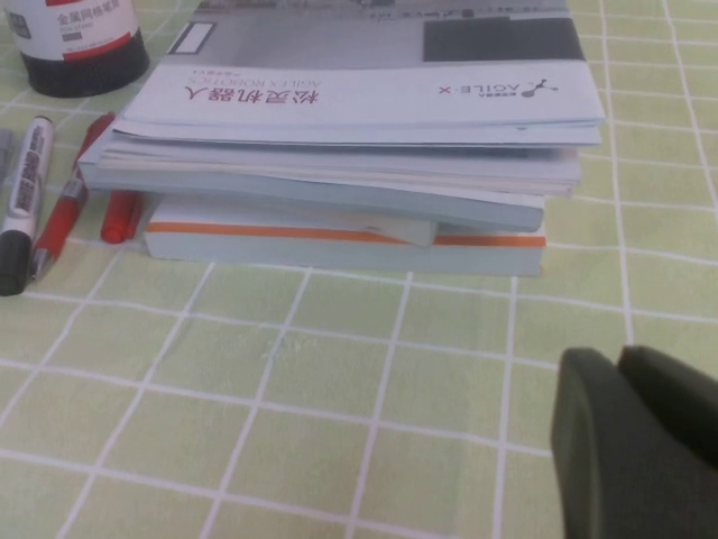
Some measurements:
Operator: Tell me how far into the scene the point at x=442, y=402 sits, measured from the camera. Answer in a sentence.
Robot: In this image, the depth of the point at x=442, y=402 is roughly 10.3 inches.
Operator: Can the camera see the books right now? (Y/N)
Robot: Y.
